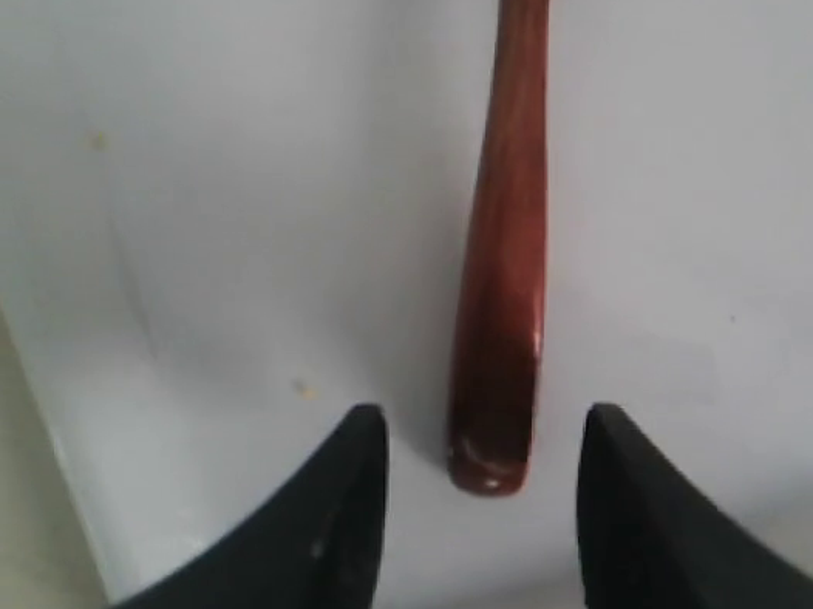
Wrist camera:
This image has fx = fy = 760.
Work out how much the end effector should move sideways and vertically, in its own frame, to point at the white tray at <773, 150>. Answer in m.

0.051 m right; 0.042 m up.

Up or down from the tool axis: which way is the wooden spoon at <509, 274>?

Up.

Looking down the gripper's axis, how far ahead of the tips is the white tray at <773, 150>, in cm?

3.3 cm.

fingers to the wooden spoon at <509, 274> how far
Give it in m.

0.029 m.

